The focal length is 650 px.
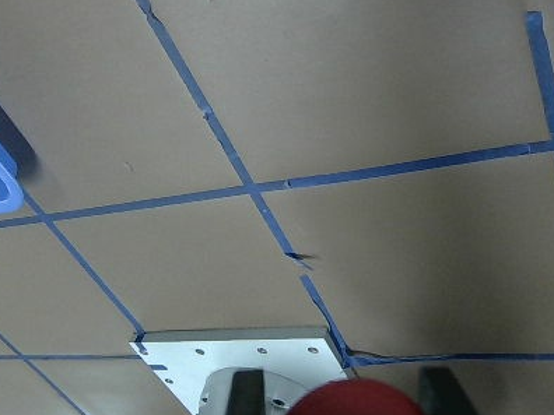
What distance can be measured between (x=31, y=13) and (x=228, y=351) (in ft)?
1.348

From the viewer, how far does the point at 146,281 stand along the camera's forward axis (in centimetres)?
69.0

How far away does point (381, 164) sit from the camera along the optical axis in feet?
1.593

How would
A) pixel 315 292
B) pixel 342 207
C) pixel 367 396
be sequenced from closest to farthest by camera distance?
1. pixel 367 396
2. pixel 342 207
3. pixel 315 292

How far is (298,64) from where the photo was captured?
441 mm

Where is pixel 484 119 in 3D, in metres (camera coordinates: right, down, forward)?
(0.140, -0.059, 0.432)

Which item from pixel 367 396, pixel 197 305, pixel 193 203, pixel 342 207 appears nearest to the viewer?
pixel 367 396

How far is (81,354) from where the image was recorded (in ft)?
2.798

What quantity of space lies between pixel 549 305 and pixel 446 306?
0.086m

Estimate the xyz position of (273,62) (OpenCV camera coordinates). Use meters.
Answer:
(-0.002, -0.101, 0.446)

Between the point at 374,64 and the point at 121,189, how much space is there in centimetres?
27.4

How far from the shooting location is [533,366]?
61.2 centimetres

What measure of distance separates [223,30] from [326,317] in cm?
32.2

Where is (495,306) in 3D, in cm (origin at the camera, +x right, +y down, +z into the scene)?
(19.0, 8.6, 56.5)

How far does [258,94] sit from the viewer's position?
0.470 m

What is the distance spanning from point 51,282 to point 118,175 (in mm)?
229

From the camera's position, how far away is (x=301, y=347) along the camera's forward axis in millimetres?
677

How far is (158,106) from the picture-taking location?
1.658 ft

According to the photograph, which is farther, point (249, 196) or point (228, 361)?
point (228, 361)

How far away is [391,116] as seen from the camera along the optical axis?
0.451 m

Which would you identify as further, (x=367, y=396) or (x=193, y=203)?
(x=193, y=203)

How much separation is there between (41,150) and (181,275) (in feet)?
0.603

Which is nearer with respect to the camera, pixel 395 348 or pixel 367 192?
pixel 367 192
